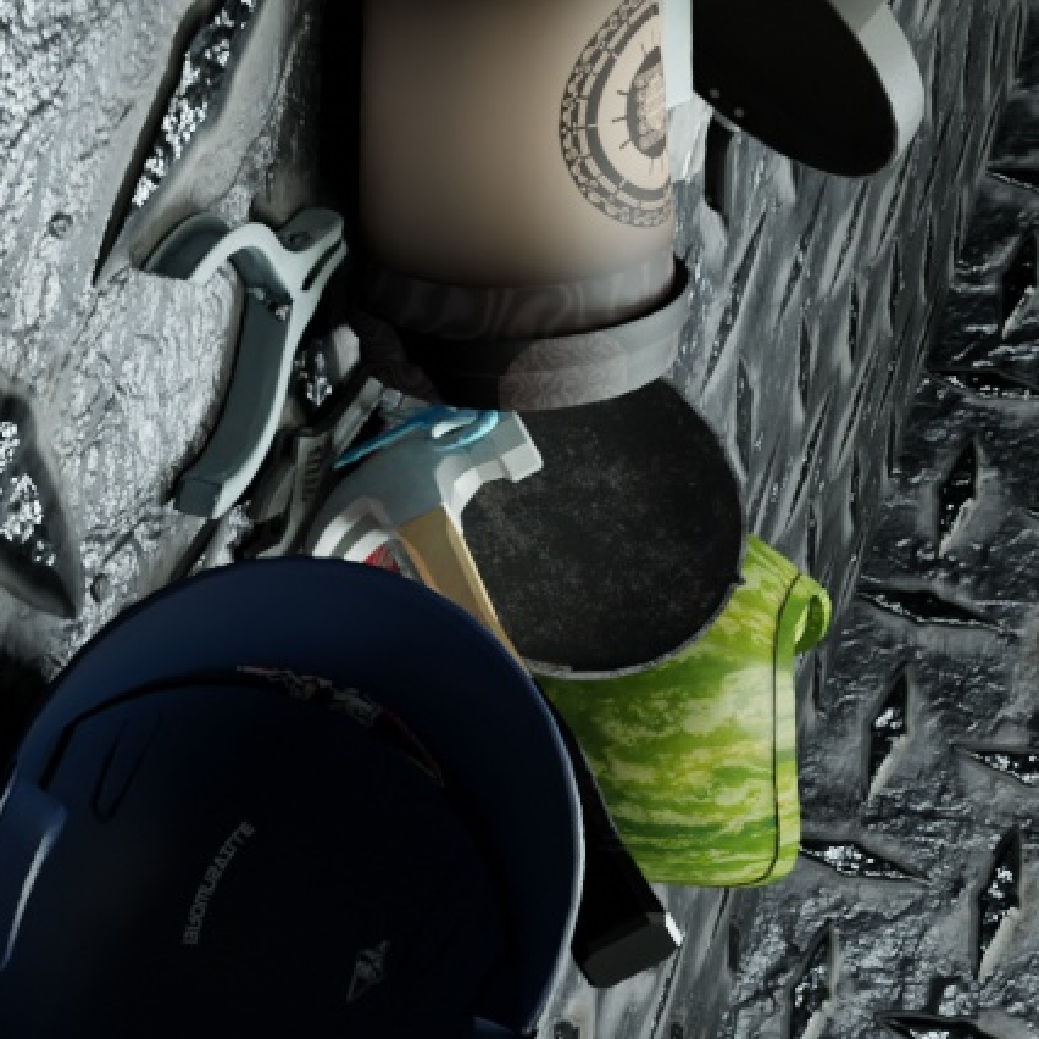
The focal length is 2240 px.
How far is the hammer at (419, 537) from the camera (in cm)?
100.7
